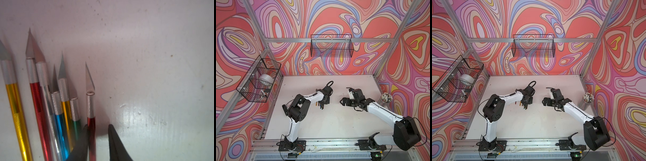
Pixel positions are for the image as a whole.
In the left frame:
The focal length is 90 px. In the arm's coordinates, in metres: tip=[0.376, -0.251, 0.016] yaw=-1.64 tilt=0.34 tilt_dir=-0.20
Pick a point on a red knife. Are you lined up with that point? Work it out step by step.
Red knife: pixel (91, 125)
Spot straight below the gripper: (98, 128)
Gap right in the image ≈ -0.008 m
Gap up in the image ≈ 0.007 m
Image right, in the arm's axes = (cos(yaw), sin(yaw)) = (cos(-1.64), sin(-1.64)) = (-0.069, -0.998)
Image up, in the arm's axes = (-sin(yaw), cos(yaw)) = (0.998, -0.069)
Move = gap right * image right + gap up * image up = -0.008 * (-0.069, -0.998) + 0.007 * (0.998, -0.069) = (0.008, 0.008) m
New position = tip + move = (0.376, -0.251) + (0.008, 0.008) = (0.384, -0.243) m
Distance to move = sqrt(0.008^2 + 0.008^2) = 0.011 m
Lined up (within 0.02 m)? 0.011 < 0.02, so yes
